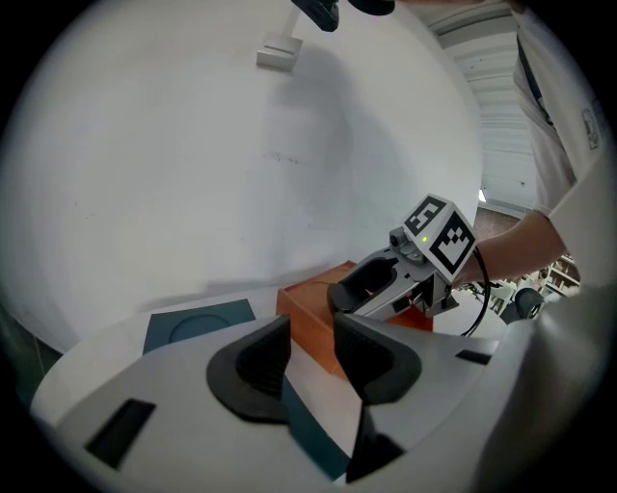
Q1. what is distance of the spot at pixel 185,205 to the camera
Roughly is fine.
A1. Depth: 24 cm.

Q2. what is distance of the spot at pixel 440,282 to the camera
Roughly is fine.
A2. Depth: 13 cm.

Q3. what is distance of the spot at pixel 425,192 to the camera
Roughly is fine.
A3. Depth: 50 cm.

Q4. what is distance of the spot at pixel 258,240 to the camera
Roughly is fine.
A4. Depth: 33 cm.

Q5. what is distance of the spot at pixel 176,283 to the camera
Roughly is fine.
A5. Depth: 28 cm.

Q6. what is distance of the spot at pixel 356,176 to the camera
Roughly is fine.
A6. Depth: 37 cm.

